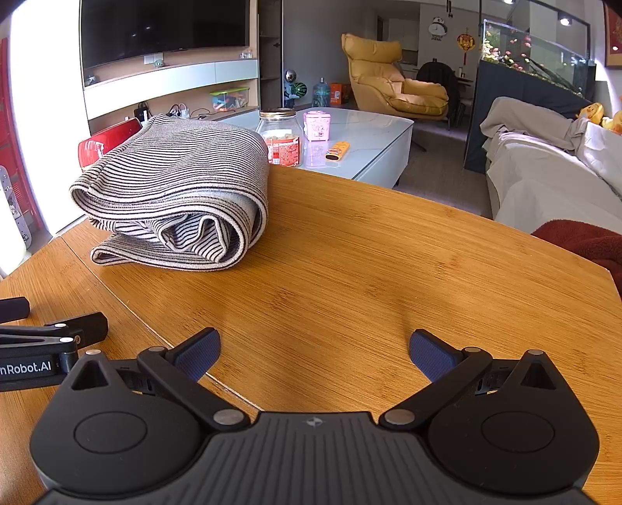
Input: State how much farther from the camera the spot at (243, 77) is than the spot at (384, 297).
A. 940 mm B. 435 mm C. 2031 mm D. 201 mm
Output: C. 2031 mm
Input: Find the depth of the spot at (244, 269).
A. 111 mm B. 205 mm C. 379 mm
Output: B. 205 mm
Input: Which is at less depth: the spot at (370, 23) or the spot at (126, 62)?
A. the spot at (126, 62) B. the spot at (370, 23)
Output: A. the spot at (126, 62)
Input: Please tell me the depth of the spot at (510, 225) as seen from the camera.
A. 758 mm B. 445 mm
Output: A. 758 mm
